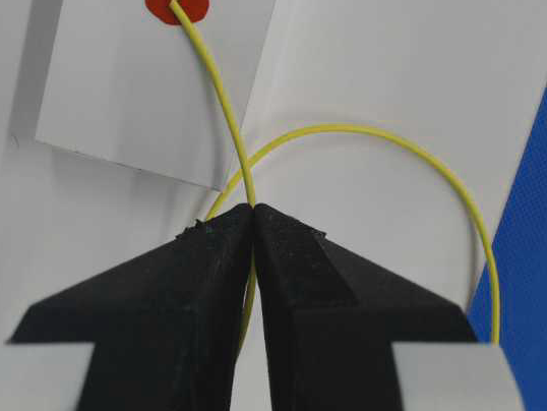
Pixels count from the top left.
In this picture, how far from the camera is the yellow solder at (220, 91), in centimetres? 17.0 cm
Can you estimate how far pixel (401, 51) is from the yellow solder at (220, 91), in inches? 2.5 in
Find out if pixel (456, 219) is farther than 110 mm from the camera yes
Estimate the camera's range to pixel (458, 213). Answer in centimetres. 21.4 cm
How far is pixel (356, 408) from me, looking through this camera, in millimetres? 64 mm
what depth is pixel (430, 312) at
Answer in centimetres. 7.7 cm
